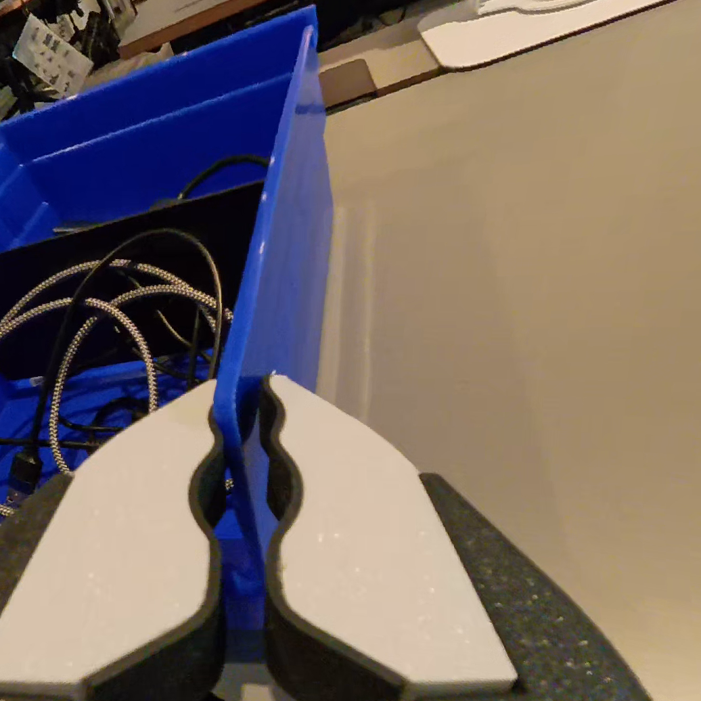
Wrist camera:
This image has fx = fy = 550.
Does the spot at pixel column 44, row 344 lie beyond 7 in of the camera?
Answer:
Yes.
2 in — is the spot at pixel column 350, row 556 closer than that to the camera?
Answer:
No.
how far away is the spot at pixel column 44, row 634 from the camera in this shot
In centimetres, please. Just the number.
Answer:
5.8
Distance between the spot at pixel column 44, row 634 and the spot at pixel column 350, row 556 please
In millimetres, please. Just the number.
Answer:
43
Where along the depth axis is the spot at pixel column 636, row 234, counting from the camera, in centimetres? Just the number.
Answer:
28.1
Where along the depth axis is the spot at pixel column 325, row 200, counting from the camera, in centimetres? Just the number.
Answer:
31.0
